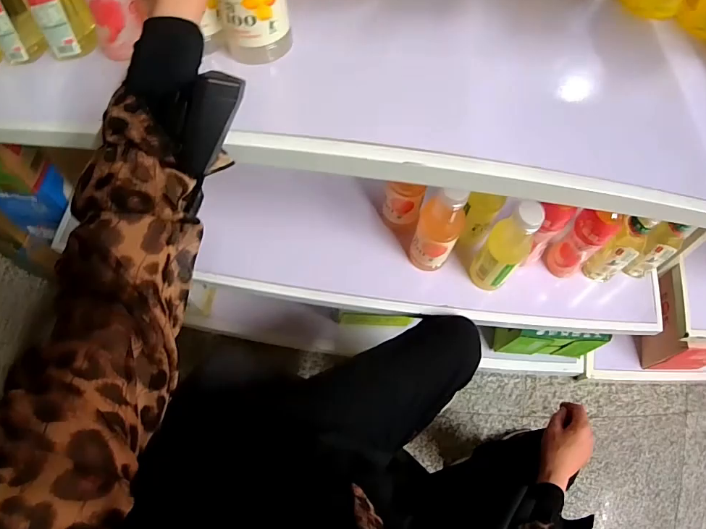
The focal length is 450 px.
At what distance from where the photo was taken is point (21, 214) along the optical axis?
0.842 metres

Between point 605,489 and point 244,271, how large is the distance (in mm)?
1123

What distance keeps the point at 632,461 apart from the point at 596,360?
1.169 feet

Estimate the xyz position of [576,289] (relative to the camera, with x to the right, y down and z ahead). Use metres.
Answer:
(0.414, 0.056, 0.750)

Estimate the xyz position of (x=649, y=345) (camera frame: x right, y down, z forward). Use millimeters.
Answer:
(807, 243, 1006)

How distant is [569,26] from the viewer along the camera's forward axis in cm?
44.0

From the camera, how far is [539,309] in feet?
2.442

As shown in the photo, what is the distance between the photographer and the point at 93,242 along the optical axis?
0.260m

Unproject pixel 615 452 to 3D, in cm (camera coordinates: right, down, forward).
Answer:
(74.2, 54.6, 101.5)

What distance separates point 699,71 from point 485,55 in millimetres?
345

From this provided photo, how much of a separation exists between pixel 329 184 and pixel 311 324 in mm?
395

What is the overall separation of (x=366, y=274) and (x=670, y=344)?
2.890ft

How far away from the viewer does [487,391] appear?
41.85 inches

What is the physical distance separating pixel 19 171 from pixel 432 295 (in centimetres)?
74.4

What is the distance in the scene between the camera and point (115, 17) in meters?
0.346

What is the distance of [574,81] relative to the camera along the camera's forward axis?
40.5 cm

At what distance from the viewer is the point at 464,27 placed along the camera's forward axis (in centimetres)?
42.8

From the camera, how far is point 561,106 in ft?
1.286
